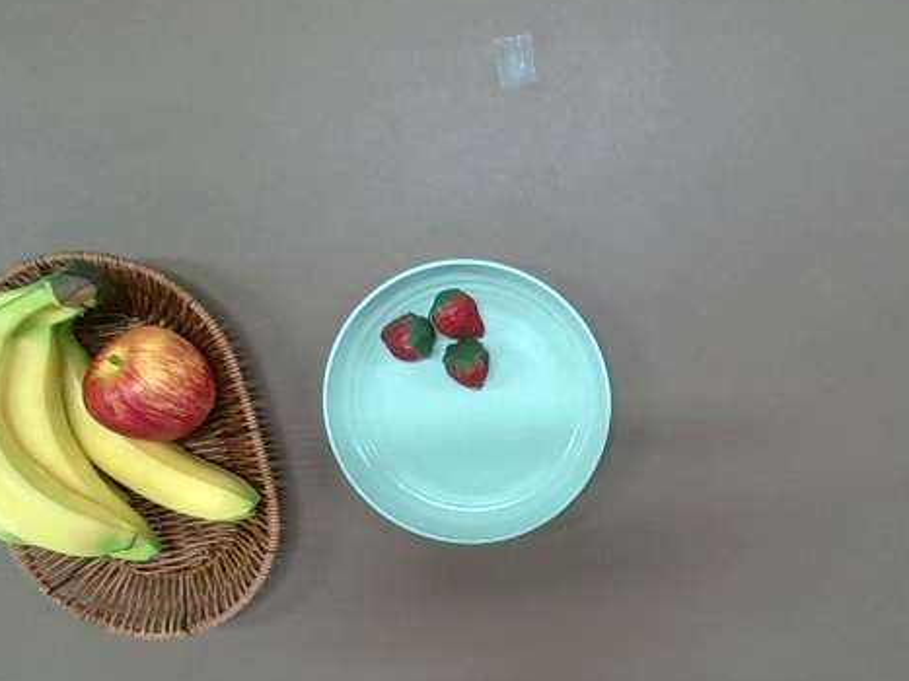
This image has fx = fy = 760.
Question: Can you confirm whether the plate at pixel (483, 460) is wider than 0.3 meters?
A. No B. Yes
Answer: A

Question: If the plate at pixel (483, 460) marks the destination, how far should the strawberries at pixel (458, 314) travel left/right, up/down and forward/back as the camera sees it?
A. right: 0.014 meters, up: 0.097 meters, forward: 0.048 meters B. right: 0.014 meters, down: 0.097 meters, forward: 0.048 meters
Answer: B

